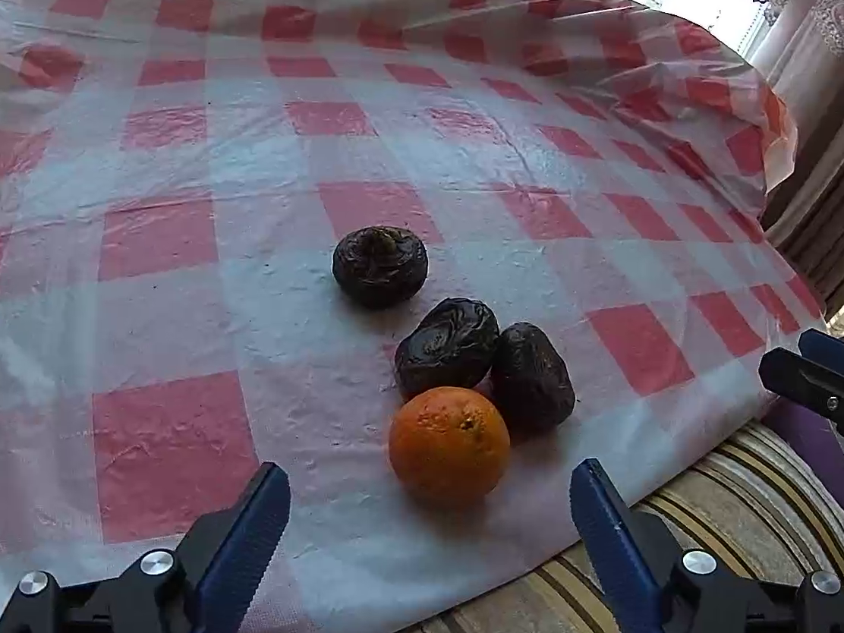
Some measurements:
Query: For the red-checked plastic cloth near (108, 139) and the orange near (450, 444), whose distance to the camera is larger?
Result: the red-checked plastic cloth
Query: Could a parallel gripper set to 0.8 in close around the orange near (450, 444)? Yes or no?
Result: no
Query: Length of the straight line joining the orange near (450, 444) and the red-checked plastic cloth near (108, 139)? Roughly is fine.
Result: ~11 in
